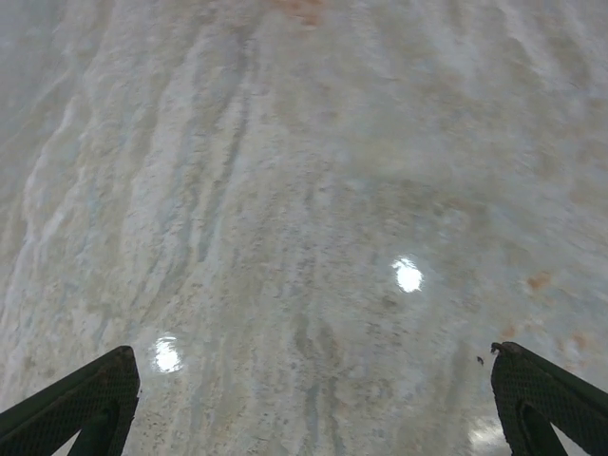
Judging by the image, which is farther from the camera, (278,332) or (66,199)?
(66,199)

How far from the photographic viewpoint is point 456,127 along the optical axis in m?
0.183

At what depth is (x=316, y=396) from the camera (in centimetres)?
16.3

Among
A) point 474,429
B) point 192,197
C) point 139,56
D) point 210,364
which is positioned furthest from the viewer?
point 139,56

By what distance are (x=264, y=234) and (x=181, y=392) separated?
3.30 inches

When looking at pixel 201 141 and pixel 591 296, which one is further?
pixel 201 141

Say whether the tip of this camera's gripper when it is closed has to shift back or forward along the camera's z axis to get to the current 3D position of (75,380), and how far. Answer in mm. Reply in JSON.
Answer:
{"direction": "back", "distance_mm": 22}

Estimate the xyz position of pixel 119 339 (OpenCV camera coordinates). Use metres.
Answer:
(-0.094, 0.055, 0.185)

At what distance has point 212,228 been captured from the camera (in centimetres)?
19.2

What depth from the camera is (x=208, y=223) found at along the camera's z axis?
0.631ft

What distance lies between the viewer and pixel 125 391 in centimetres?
8.9

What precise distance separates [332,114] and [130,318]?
0.147m

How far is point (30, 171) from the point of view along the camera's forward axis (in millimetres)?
220

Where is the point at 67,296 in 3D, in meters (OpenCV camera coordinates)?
(-0.127, 0.036, 0.195)

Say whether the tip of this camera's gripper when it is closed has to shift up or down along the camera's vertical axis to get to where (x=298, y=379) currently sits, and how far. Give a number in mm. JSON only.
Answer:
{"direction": "down", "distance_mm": 32}

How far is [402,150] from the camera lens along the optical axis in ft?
0.606

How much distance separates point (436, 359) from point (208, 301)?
0.108 meters

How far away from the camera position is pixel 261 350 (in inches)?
6.78

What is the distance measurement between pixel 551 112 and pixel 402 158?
0.074 m

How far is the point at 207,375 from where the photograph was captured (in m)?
0.173

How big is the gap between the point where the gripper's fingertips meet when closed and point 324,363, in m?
0.076

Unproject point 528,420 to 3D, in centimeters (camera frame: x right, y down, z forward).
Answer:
(4.9, 4.2, 8.1)

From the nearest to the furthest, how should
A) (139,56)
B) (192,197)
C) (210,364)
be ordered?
(210,364) < (192,197) < (139,56)

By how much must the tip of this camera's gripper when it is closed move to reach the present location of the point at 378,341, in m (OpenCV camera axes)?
(0.029, 0.015, 0.070)

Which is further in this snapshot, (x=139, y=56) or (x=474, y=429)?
(x=139, y=56)

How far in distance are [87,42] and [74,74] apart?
0.079 feet

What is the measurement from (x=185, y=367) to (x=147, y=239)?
6.8cm
